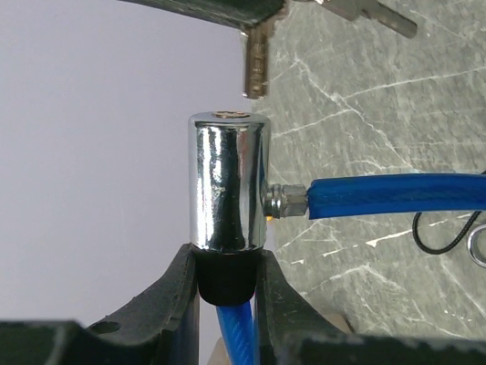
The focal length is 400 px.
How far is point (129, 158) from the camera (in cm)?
74.0
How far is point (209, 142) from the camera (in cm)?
11.1
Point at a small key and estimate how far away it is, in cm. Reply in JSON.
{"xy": [258, 35], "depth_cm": 11.8}
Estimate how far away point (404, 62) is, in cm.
48.6
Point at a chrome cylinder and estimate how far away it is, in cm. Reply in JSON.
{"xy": [228, 134], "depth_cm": 10.9}
